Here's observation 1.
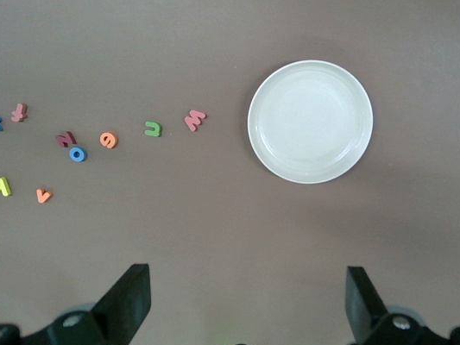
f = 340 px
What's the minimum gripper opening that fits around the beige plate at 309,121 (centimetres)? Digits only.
20.0
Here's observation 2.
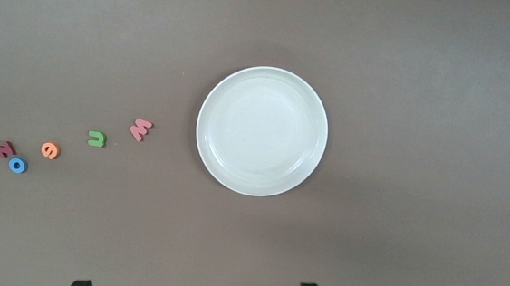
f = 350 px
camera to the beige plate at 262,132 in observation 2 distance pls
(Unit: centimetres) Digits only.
54.8
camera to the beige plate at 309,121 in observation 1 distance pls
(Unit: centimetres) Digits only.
54.8
